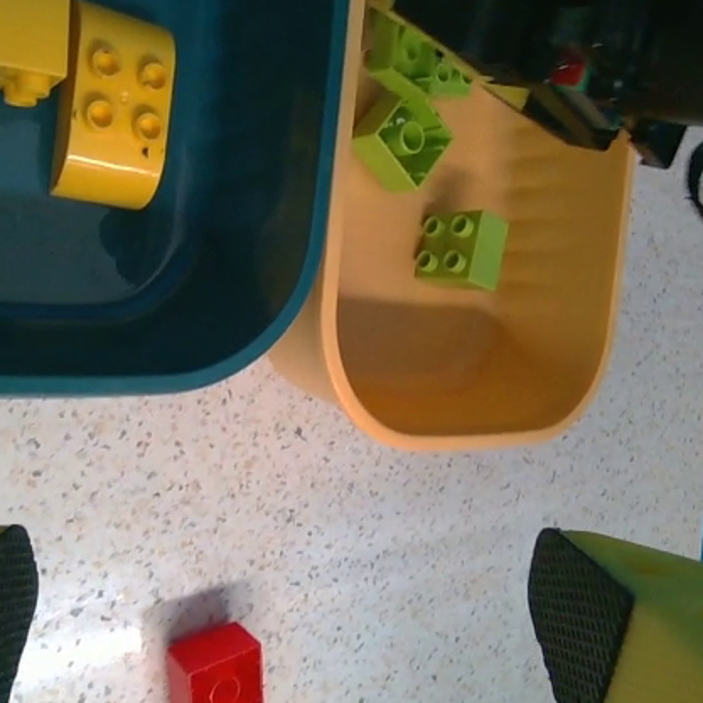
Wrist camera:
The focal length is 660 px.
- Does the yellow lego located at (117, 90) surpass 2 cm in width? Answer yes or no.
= yes
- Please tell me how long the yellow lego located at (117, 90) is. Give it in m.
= 0.059
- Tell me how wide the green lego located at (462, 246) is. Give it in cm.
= 3.6
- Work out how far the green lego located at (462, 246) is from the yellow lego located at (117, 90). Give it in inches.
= 6.3
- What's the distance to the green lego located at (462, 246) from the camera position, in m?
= 0.287
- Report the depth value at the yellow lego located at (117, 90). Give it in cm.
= 20.5
